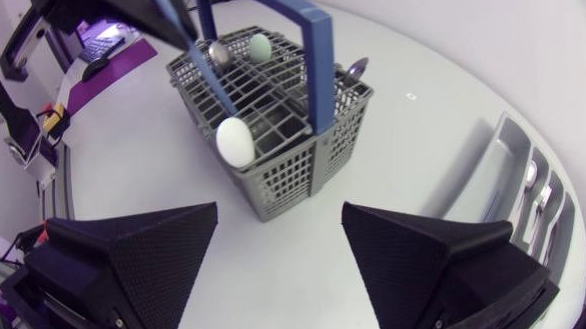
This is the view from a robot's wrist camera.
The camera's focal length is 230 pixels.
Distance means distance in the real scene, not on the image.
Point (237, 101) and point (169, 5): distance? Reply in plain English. It's about 12.5 centimetres.
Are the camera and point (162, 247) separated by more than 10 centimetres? No
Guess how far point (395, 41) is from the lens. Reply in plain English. I'd say 49.2 centimetres.
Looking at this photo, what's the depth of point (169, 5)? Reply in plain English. The camera is 6.8 centimetres from point (169, 5).
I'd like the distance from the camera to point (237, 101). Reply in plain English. About 19.2 centimetres.
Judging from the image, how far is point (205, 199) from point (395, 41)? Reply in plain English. roughly 57.2 centimetres
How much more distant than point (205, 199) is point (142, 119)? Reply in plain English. Something like 8.9 centimetres.
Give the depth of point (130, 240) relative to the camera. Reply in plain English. Point (130, 240) sits about 4.3 centimetres away.
